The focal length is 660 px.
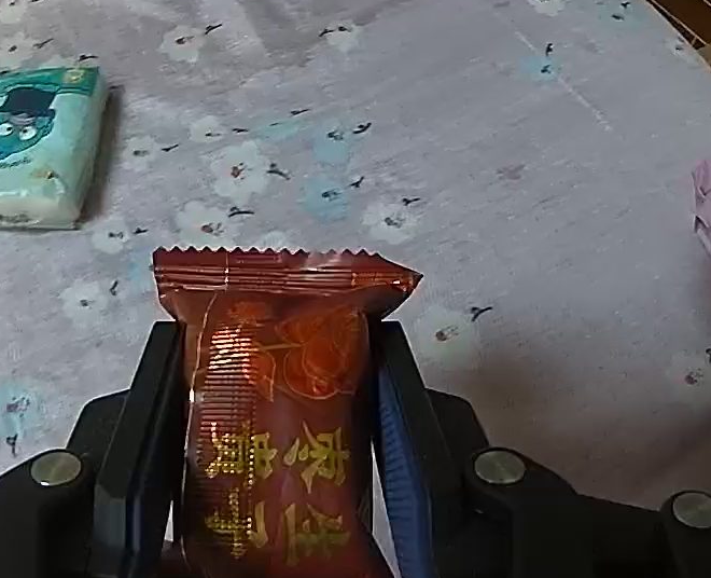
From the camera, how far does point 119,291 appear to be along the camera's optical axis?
0.23m

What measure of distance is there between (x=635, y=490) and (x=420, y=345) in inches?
3.63

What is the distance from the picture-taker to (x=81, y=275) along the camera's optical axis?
23.6 centimetres

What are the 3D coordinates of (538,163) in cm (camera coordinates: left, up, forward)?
(-7.5, 4.9, 26.1)

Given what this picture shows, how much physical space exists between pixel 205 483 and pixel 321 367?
0.03m

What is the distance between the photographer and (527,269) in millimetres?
241

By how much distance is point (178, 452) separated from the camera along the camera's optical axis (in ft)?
0.31

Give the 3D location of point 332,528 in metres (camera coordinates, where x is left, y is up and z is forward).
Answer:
(0.003, -0.034, 0.090)

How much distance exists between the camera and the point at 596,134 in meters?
0.27

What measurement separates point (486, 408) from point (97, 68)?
0.21 metres

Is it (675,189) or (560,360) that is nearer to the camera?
(560,360)

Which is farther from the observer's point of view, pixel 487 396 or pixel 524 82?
pixel 524 82

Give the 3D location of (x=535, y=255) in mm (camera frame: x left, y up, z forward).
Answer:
(-68, 11, 243)

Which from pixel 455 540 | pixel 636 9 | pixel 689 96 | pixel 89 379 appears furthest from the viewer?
pixel 636 9

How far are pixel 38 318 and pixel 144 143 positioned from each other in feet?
0.29

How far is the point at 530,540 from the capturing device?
0.07 meters

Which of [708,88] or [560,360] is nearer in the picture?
[560,360]

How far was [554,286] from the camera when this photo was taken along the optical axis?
0.782 ft

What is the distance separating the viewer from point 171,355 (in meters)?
0.10

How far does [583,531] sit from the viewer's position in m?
0.07

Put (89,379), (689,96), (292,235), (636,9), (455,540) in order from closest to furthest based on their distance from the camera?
(455,540) < (89,379) < (292,235) < (689,96) < (636,9)

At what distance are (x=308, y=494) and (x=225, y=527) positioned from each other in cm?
1.3

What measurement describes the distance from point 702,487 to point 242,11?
285mm
